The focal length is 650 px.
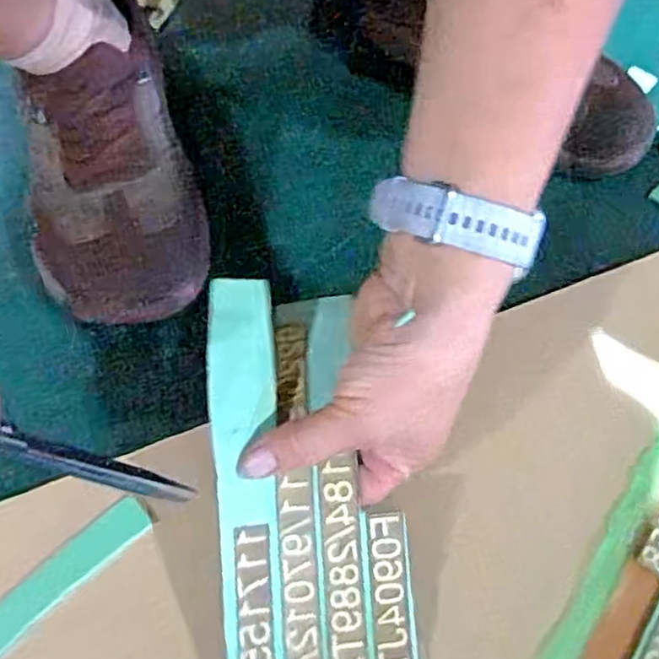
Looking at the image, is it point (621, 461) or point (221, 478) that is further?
point (621, 461)

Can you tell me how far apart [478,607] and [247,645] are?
10.4 centimetres

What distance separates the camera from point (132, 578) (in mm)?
318

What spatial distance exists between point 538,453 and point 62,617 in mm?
239

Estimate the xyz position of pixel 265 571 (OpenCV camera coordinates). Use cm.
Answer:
(-2.6, 10.1, 27.9)

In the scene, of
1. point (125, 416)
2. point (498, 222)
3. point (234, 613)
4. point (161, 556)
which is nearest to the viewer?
point (498, 222)

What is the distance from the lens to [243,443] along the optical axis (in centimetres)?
28.3

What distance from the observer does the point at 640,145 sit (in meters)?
0.41

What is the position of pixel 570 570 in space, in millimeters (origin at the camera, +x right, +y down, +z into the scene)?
(113, 113, 301)

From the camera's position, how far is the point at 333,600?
0.28m

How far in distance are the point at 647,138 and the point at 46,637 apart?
1.450ft

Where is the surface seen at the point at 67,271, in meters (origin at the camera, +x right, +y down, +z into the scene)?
(-0.150, -0.034, 0.383)

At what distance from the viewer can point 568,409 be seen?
13.24 inches

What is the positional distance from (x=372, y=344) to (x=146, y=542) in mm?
156

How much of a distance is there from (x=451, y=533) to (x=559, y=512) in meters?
0.06

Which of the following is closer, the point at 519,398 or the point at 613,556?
the point at 613,556

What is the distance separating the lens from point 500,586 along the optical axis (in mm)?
302

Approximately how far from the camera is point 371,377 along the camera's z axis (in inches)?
10.01

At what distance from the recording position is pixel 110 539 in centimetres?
32.6

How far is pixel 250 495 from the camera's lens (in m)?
0.28

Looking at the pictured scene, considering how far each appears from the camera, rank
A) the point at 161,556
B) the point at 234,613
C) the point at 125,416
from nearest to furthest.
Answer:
the point at 234,613
the point at 161,556
the point at 125,416

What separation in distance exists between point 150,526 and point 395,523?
0.399 feet

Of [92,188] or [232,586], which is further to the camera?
[92,188]
